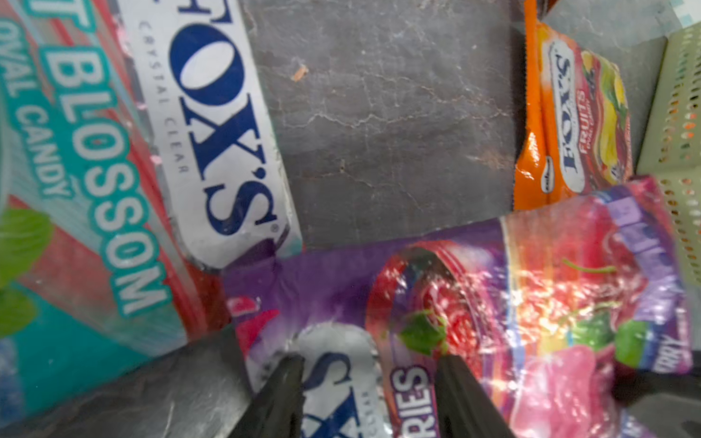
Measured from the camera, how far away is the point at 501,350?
9.5 centimetres

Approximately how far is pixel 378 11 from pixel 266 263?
125 mm

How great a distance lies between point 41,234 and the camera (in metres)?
0.076

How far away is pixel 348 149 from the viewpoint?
5.48 inches

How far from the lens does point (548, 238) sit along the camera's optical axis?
0.321 feet

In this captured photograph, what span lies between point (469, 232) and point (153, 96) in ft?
0.316

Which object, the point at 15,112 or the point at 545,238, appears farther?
the point at 545,238

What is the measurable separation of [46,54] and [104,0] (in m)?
0.018

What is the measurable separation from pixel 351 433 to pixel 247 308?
45mm

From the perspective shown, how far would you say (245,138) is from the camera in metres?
0.098

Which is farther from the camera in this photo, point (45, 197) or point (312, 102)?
point (312, 102)

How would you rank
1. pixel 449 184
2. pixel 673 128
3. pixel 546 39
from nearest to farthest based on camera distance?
pixel 449 184
pixel 546 39
pixel 673 128

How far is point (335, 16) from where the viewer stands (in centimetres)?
13.6

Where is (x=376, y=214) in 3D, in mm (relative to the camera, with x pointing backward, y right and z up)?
(-147, 12, 2)

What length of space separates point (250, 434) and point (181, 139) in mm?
70

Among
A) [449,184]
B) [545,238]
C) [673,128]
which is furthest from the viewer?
[673,128]

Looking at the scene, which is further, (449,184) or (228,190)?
(449,184)

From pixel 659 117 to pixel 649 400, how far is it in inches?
15.18

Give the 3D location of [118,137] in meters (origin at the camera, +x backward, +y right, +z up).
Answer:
(-0.082, -0.058, 0.019)

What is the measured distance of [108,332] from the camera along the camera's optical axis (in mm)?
84

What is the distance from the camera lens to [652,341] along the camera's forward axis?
4.02 inches

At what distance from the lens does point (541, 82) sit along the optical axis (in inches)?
7.87

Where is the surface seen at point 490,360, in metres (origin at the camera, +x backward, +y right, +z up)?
(-0.095, 0.042, -0.039)
